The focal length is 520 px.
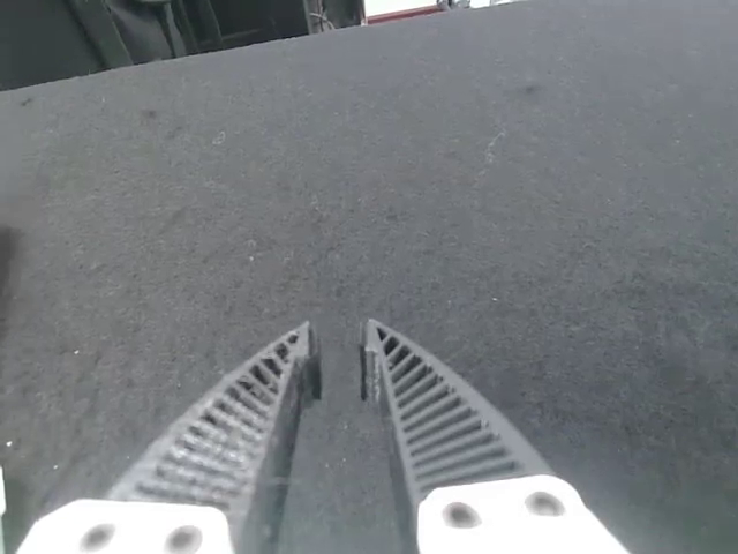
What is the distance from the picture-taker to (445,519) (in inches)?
3.06

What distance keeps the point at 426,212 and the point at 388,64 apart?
0.146 meters

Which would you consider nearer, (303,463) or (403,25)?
(303,463)

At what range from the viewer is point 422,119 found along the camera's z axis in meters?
0.326

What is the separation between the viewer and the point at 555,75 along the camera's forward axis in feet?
1.108

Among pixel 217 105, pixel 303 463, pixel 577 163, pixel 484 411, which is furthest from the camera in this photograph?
pixel 217 105

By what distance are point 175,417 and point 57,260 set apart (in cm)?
13.0

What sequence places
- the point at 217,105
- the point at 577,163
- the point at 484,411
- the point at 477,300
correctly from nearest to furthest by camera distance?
the point at 484,411
the point at 477,300
the point at 577,163
the point at 217,105

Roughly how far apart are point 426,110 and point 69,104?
0.260 metres

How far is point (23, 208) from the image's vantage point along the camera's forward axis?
1.049ft

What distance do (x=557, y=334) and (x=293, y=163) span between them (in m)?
0.180

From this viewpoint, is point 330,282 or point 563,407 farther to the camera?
point 330,282

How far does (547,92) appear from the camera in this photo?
32.8cm

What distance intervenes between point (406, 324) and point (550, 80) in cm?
20.2

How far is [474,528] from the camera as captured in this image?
0.076 metres

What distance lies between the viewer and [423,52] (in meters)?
0.371

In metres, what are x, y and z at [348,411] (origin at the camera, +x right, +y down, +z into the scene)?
(-0.005, 0.058, 0.218)

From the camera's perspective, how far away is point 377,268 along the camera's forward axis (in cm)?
26.1

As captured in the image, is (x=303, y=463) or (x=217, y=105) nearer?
(x=303, y=463)

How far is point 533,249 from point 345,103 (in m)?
0.165

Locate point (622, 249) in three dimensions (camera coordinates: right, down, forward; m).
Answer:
(0.125, -0.010, 0.251)

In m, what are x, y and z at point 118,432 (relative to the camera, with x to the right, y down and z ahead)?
(-0.104, 0.069, 0.225)

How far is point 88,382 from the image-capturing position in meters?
0.241
